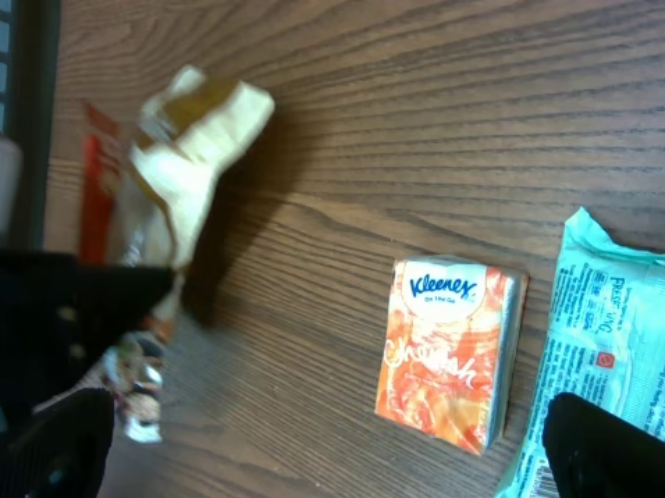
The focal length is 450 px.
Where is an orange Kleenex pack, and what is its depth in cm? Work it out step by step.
Location: (457, 298)
Opposite edges: (434, 435), (463, 260)
Size in the image = sqrt((463 - 434)^2 + (435 - 260)^2) = 177 px
Real size ≈ 7.4 cm
Distance from the camera = focal length * real size / size in the image = 450 * 7.4 / 177 = 18.8 cm
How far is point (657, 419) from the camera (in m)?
0.14
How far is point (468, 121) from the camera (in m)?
0.21
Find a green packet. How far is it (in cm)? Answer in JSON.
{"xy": [664, 335], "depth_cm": 14.0}
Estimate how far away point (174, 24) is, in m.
0.34
